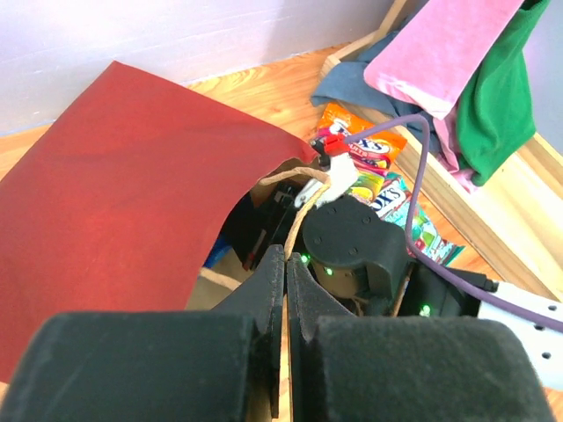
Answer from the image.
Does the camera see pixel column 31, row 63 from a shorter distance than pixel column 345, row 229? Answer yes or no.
no
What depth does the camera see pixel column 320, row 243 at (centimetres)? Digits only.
24.3
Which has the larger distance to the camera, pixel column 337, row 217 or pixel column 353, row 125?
pixel column 353, row 125
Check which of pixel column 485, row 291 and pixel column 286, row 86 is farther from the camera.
pixel column 286, row 86
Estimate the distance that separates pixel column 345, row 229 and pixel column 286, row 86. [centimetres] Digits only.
39.4
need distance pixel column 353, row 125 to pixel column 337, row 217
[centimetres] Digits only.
33.4
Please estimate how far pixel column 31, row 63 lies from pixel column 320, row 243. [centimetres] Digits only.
37.7
